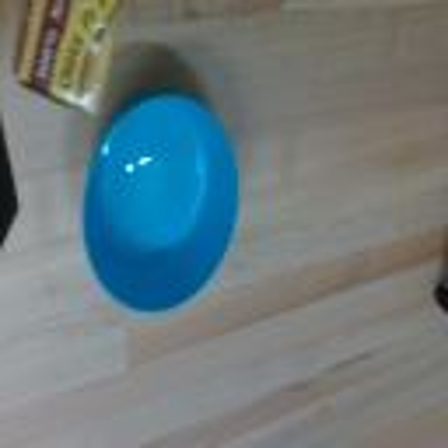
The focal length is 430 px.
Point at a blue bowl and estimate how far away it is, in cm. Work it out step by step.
Position in the image: (162, 201)
Opposite edges: (85, 203), (236, 203)
Size in the image = 236 − 85 = 151 px
Physical size ≈ 13.7 cm
Distance from the camera = focal length × physical size ÷ size in the image = 430 × 13.7 ÷ 151 = 39.0 cm
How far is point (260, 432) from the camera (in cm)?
53.9
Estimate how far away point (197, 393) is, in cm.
49.9
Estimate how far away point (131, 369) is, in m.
0.461
